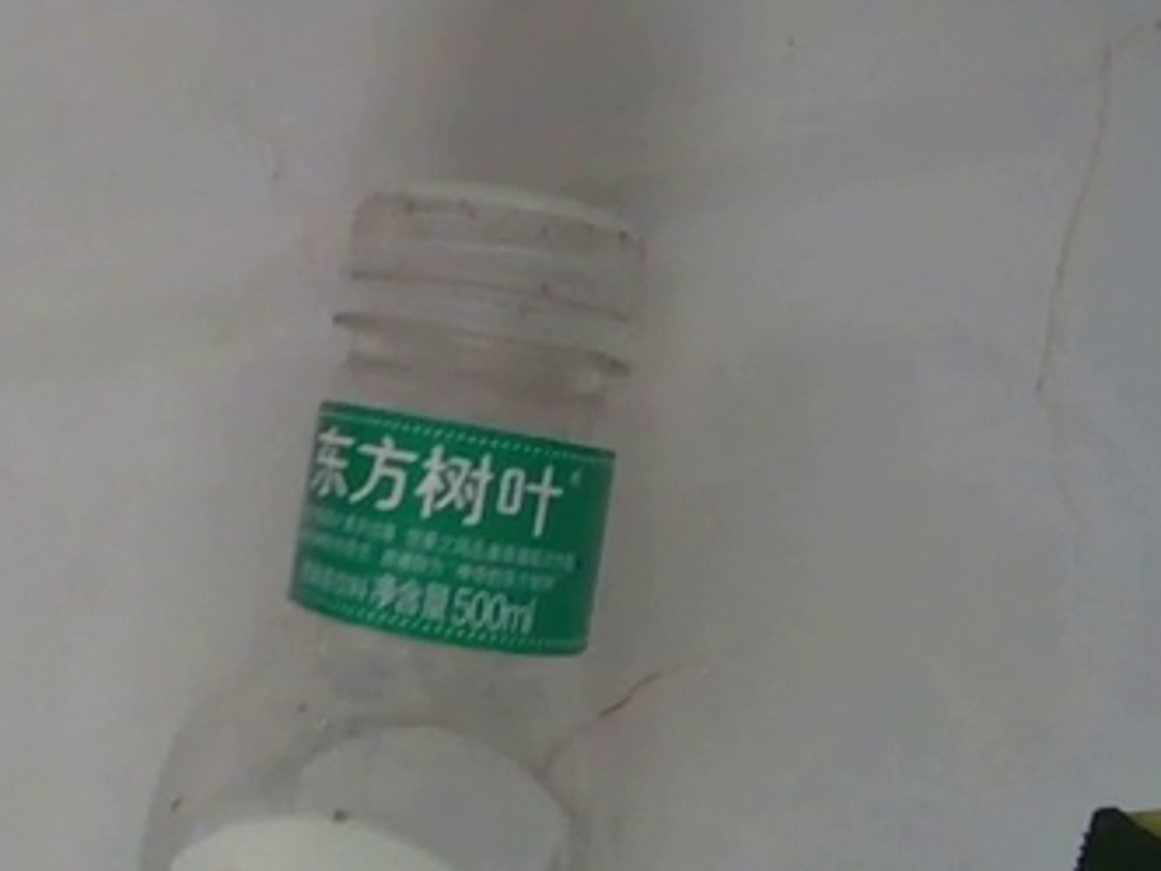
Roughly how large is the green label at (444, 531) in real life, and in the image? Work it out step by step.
Physical span ≈ 3.8 cm
Edge pixels: (306, 508), (599, 557)
Apparent span = √((599 − 306)² + (557 − 508)²) = 297 px
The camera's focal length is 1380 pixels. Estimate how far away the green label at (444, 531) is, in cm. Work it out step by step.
Depth = focal length × physical span ÷ apparent span = 1380 × 3.8 ÷ 297 = 17.7 cm
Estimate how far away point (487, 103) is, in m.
0.22
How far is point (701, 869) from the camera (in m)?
0.20
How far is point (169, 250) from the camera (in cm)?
23.1
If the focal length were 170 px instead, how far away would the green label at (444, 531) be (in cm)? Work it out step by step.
Depth = focal length × physical span ÷ apparent span = 170 × 3.8 ÷ 297 = 2.2 cm
